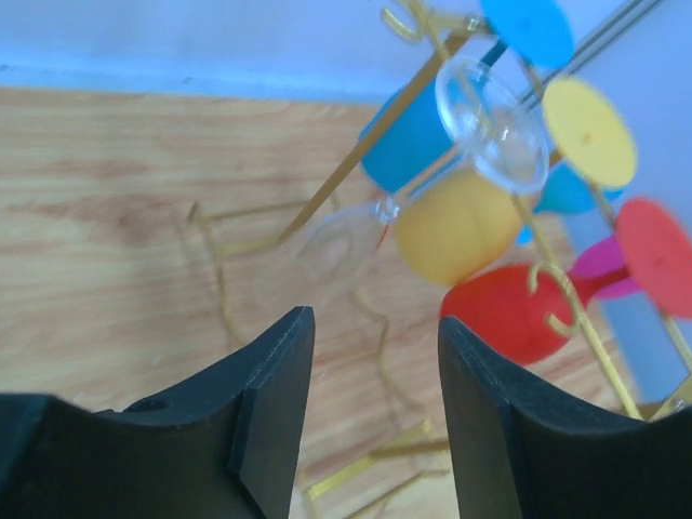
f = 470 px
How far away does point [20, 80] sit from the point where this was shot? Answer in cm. Looks like 48.1 centimetres.
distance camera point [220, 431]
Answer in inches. Estimated at 2.6 inches.
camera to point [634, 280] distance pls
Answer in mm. That's 237 millimetres.
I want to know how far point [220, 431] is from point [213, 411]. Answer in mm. About 5 millimetres.
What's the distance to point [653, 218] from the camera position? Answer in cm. Roughly 25.9 centimetres.
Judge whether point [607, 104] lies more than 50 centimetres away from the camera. No
